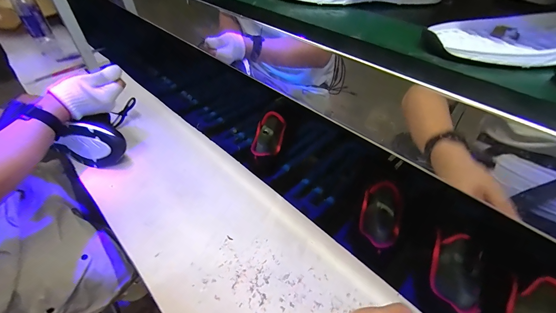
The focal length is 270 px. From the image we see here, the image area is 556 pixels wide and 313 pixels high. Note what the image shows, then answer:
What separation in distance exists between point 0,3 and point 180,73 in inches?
35.14

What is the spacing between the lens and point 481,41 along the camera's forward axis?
0.316 m

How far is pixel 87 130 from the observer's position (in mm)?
547

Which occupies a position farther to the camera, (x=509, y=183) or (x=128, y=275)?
(x=128, y=275)

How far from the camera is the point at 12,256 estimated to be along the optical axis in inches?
21.37

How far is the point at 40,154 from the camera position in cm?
46.5

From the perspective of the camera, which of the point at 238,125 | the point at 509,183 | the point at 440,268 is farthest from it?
the point at 238,125

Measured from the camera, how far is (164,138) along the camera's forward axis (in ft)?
2.138

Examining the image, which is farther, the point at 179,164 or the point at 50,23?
the point at 50,23

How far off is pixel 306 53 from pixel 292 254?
57.6 cm

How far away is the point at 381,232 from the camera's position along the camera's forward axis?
456 mm

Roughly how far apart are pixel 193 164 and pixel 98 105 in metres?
0.222

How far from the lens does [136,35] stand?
3.216ft

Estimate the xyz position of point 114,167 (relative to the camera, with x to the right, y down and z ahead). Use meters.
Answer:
(-0.355, 0.024, 0.593)

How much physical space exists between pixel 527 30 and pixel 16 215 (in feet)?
3.138

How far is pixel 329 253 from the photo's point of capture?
455 mm

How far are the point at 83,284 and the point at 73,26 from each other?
2.623 ft

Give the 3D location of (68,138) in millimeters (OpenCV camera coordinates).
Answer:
(-466, -41, 610)

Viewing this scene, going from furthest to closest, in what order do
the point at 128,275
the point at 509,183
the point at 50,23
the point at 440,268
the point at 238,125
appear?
the point at 50,23
the point at 238,125
the point at 128,275
the point at 509,183
the point at 440,268

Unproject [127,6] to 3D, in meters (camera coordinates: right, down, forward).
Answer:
(-0.522, -0.523, 0.952)

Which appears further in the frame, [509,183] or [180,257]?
[509,183]

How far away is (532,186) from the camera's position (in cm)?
55.2

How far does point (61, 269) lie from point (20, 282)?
0.212ft
